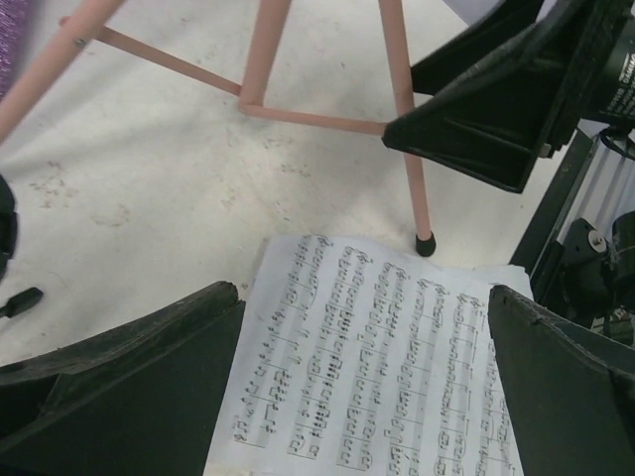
If this photo were rotated a quarter turn clockwise, which part would the pink tripod leg at (41, 68) end up in, top or bottom? -> Top
If a printed copy of the photo were rotated by 180 degrees once, where would the pink tripod leg at (41, 68) be, left or right? -> Right
